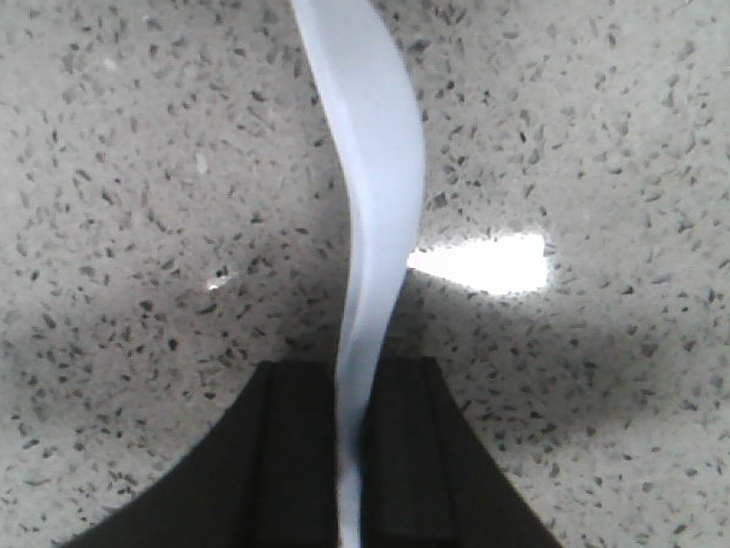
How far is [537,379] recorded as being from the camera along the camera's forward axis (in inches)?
5.41

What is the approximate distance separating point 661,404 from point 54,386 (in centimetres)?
13.7

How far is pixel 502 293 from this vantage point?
0.133 meters

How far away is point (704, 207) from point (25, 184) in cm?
14.4

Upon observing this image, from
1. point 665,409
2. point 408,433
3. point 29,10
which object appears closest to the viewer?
point 408,433

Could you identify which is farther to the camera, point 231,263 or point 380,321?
point 231,263

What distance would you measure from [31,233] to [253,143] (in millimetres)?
51

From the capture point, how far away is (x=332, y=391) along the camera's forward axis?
4.08 inches

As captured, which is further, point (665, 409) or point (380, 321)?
point (665, 409)

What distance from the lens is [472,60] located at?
123 mm

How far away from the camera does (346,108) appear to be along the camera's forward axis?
0.097 metres

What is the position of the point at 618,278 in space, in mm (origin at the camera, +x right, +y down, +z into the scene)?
(55, 1, 133)

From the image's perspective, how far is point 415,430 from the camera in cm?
9.1

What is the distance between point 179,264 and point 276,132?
0.118ft

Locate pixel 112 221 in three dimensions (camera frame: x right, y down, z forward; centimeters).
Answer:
(-5.4, -1.1, 12.5)

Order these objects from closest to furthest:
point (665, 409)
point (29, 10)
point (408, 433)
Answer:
point (408, 433)
point (29, 10)
point (665, 409)

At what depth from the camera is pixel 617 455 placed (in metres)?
0.142

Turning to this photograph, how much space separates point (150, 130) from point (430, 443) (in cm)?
8.3

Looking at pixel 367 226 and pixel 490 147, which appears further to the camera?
pixel 490 147

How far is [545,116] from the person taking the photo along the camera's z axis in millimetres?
126

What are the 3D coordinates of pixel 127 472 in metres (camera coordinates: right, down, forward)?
(-0.054, 0.045, 0.138)

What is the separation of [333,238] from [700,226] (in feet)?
0.260

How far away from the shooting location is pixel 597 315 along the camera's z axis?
0.442ft
